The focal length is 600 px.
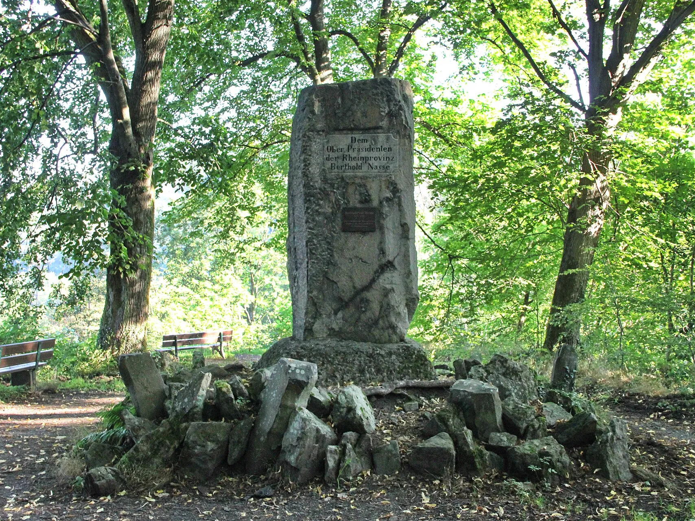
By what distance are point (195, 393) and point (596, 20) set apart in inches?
362

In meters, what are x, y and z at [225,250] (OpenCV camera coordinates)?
(-3.46, -0.28, 17.12)

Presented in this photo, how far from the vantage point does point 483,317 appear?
13606 mm

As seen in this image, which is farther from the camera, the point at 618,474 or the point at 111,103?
the point at 111,103

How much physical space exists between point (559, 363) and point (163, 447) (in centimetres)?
408

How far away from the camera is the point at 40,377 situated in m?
10.5

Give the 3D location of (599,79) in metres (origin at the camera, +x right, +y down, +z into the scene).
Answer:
(4.34, -3.13, 10.13)

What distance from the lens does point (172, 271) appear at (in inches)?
1249

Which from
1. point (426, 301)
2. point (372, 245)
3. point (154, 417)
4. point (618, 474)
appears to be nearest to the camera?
point (618, 474)

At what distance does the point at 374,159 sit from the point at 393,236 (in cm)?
86

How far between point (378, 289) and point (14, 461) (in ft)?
12.4

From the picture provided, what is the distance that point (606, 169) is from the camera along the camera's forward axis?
367 inches

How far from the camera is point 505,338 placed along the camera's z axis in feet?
36.5

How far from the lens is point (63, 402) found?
29.6ft

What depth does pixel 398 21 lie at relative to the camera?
45.1 ft

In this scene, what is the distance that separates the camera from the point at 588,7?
1011cm

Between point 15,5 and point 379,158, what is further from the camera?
point 15,5

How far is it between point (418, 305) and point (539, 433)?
9719 millimetres

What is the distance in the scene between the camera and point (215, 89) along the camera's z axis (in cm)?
1448

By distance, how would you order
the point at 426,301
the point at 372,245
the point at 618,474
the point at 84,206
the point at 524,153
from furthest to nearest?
the point at 426,301 → the point at 524,153 → the point at 84,206 → the point at 372,245 → the point at 618,474

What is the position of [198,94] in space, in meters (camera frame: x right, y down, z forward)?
(-3.66, -4.07, 14.85)

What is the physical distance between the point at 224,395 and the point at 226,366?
165cm

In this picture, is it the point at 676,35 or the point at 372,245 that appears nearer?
the point at 372,245
